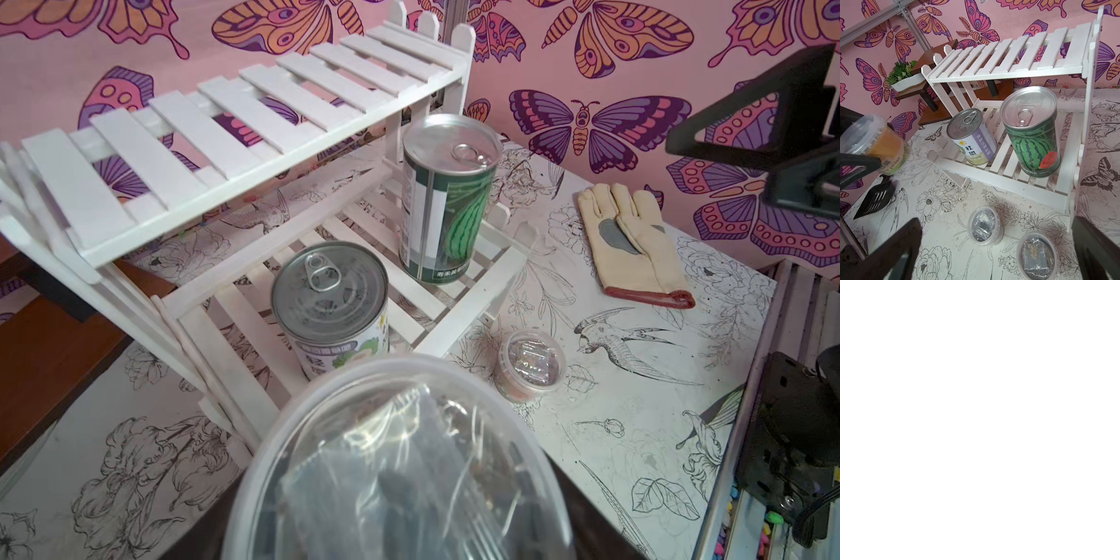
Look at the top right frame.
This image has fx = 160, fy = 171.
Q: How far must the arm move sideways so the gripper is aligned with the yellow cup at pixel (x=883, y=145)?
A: Centering the tool tip on the yellow cup at pixel (x=883, y=145) calls for a sideways translation of 0.150 m to the left.
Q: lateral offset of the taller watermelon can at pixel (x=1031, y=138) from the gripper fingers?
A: The lateral shift required before the jaws line up with the taller watermelon can at pixel (x=1031, y=138) is 0.041 m to the right.
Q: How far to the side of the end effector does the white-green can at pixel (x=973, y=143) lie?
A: Seen from the wrist camera, the white-green can at pixel (x=973, y=143) is offset from the fingertips by 0.045 m to the left.
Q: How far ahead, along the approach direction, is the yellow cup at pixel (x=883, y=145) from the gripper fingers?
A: Counting only the direction the gripper points, the yellow cup at pixel (x=883, y=145) is ahead of the jaw tips by 0.117 m.
